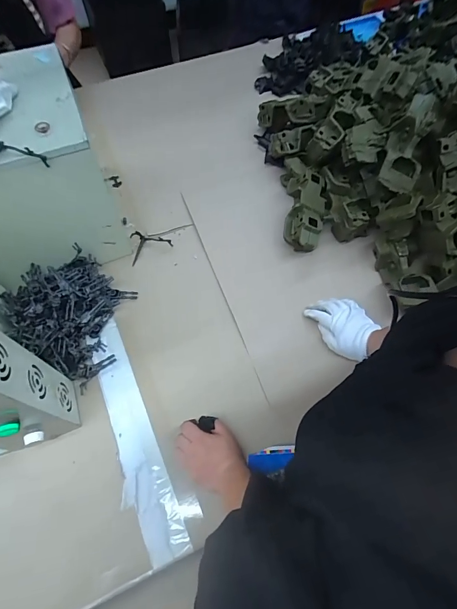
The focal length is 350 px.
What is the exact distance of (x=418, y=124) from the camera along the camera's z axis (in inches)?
23.71

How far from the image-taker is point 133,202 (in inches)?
35.45

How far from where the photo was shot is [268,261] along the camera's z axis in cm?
73.4

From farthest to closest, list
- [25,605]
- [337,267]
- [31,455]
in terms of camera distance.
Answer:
[337,267] > [31,455] > [25,605]

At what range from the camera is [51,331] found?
1.966 ft

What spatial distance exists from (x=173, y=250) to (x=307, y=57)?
631 millimetres

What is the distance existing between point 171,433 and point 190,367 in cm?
12.0

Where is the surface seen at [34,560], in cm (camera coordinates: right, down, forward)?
(-28.2, 37.2, 50.6)

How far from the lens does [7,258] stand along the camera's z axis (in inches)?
24.12

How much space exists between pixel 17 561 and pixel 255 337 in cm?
50.0

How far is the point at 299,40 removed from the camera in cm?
94.9

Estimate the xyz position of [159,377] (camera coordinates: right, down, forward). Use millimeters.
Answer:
(-127, 134, 636)

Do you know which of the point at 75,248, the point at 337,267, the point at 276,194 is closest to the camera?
the point at 75,248

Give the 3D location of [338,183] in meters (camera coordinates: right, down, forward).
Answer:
(0.230, -0.254, 0.728)

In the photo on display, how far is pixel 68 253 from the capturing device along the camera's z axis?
26.59 inches

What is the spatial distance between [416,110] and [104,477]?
807 mm

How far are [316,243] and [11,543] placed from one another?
2.344 ft

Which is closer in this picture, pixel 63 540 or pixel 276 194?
pixel 63 540

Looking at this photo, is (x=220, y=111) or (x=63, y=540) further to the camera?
(x=220, y=111)

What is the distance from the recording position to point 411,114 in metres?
0.60

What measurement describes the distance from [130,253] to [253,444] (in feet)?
1.50

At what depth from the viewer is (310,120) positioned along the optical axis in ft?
2.54
